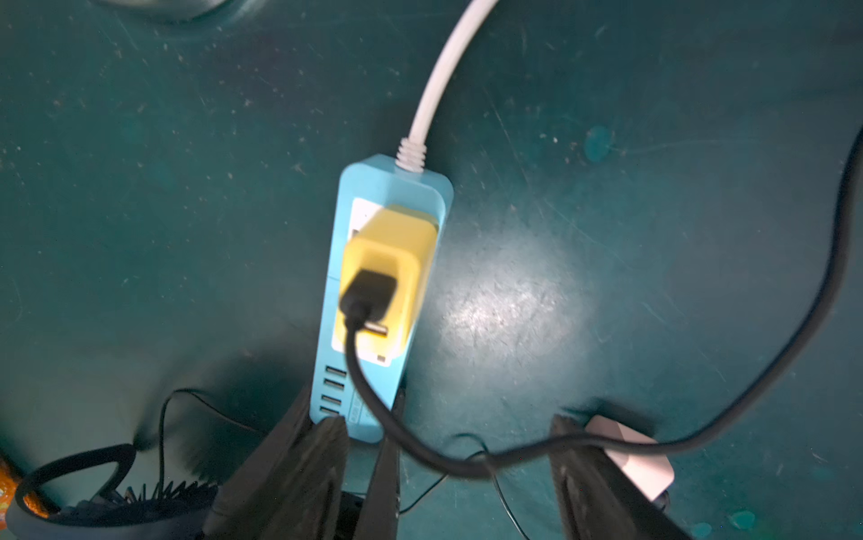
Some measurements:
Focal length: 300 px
From the hand camera's perspective, the yellow plug block is offset from the gripper centerline by 2 inches up.
From the hand's current position, the light-blue power strip is to the left.
The distance between the lens and the yellow plug block is 4 inches.
Relative to the gripper, the yellow plug block is on the left.
According to the wrist camera, the light-blue power strip sits relative to the claw's center line at 2 inches up.
The range from the camera to the light-blue power strip is 5 inches.
